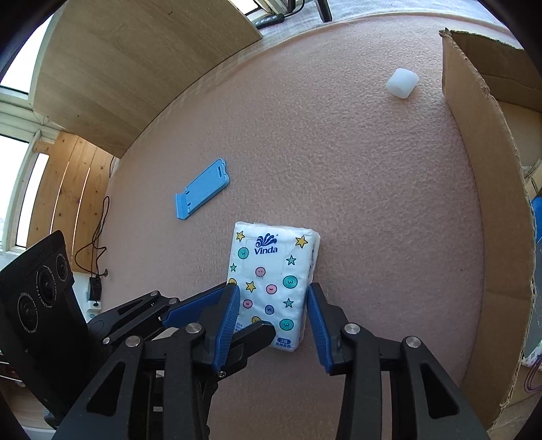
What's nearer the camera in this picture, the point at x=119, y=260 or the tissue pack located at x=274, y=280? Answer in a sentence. It looks like the tissue pack located at x=274, y=280 is nearer.
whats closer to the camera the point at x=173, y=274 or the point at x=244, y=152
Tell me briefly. I'd say the point at x=244, y=152.
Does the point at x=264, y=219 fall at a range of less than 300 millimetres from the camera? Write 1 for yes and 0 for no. 1
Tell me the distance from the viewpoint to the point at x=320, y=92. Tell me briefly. It's about 155 millimetres away.
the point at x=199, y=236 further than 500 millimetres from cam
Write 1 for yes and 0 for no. 0
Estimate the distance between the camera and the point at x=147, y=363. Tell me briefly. It's 59 millimetres away.
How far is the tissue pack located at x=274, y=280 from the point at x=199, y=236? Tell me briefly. ~119 millimetres
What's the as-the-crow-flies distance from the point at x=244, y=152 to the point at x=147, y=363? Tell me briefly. It's about 185 millimetres.
